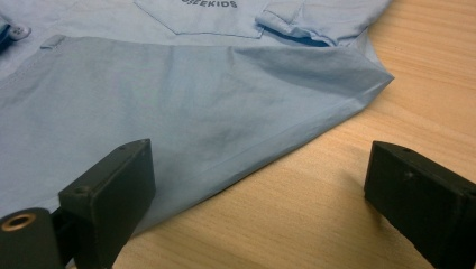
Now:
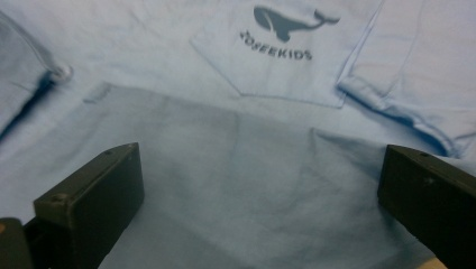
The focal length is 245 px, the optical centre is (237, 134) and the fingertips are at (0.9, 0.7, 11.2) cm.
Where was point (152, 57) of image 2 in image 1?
[101, 15]
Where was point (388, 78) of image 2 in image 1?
[292, 9]
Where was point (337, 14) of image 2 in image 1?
out of view
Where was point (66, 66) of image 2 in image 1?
[25, 26]
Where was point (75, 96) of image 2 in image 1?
[33, 48]
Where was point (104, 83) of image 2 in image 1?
[59, 35]
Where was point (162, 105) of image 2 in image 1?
[110, 47]
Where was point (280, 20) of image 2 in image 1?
out of view
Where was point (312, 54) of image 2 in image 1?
[237, 3]
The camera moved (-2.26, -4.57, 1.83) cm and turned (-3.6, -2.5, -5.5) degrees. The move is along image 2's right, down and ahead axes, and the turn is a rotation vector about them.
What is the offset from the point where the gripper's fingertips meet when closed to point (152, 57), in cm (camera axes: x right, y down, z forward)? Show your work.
In image 1: (101, 15)
Lens distortion: small
Without the rotation = (101, 15) rotated by (3.6, 2.5, 5.5) degrees = (123, -14)
Shift in y = -14 - 57 = -71 px
Pixels from centre = -14 - 134 = -148 px
Depth = (focal length * move down - pixels from centre * move ahead) / shift = (245 * (-4.57) - (-148) * 1.83) / (-71) = (-1119.65 - (-270.84)) / (-71) = -848.81 / (-71) = 12.0 cm
Right of the camera = (x - centre x) * depth / focal length = (152 - 237) * 12.0 / 245 = -4.2 cm
Down from the camera = (y - centre y) * depth / focal length = (57 - 134) * 12.0 / 245 = -3.8 cm
Offset = (right, down, depth) - fingertips = (-4.2, -3.8, 12.0) - (0.9, 0.7, 11.2) = (-5.1, -4.5, 0.8) cm
Between the fingers? no
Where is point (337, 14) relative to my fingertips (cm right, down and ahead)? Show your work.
In image 1: out of view, so can't triangulate
Estimated depth: about 14.0 cm
Right of the camera: about 5.8 cm
Down from the camera: about -7.0 cm
Offset = (right, down, depth) - fingertips = (5.8, -7.0, 14.0) - (0.9, 0.7, 11.2) = (4.9, -7.7, 2.8) cm
Between the fingers? no
